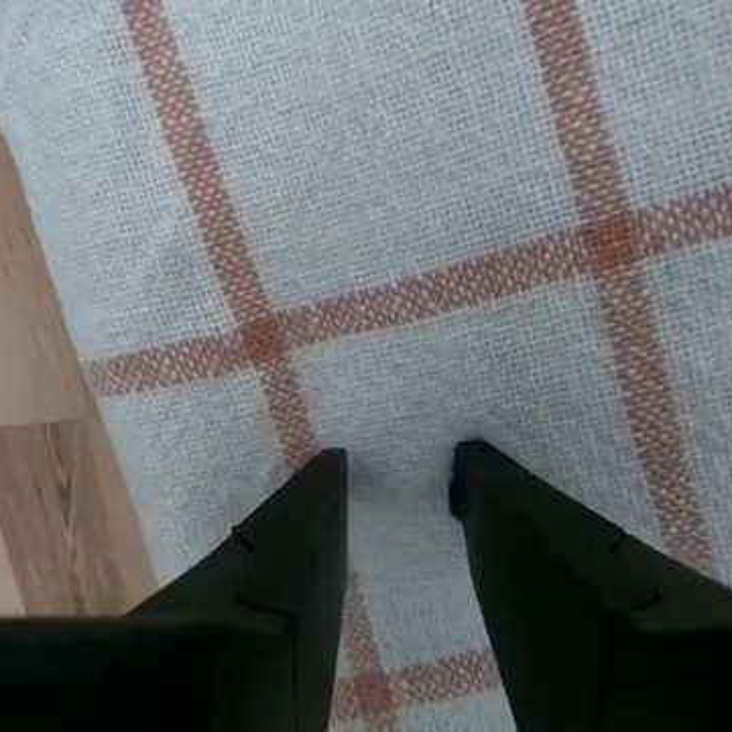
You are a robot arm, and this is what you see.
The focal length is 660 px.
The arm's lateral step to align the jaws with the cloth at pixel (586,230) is 0.9 inches to the right.
